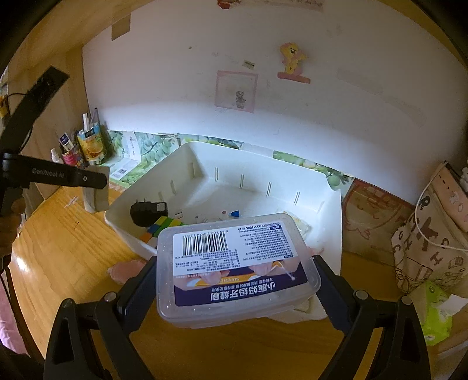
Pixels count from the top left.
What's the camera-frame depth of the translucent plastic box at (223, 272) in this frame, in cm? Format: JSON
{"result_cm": 9.0}

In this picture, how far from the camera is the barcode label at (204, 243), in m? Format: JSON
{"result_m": 0.102}

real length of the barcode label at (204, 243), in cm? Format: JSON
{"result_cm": 2.6}

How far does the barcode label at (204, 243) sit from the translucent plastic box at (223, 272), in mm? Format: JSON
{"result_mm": 21}

